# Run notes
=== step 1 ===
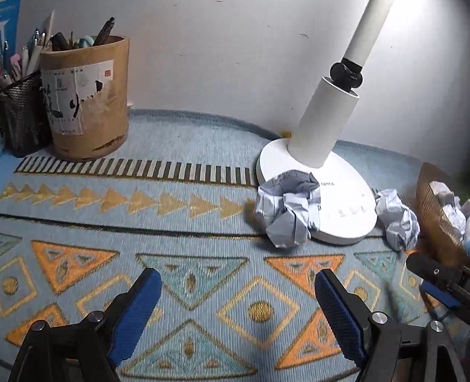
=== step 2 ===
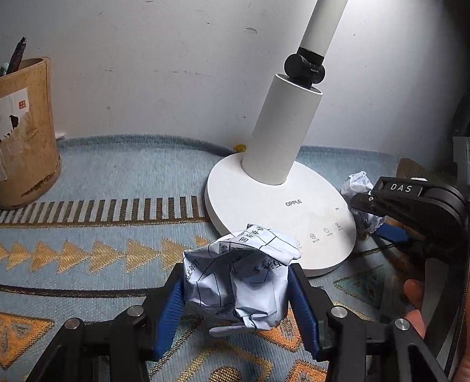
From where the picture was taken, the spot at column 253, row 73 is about 220mm away.
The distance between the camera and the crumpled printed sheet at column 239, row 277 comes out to 92mm.
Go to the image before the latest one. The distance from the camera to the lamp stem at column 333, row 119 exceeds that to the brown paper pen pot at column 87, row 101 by 51mm.
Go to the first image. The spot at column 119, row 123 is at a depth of 209mm.
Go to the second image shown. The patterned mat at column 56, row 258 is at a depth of 119mm.
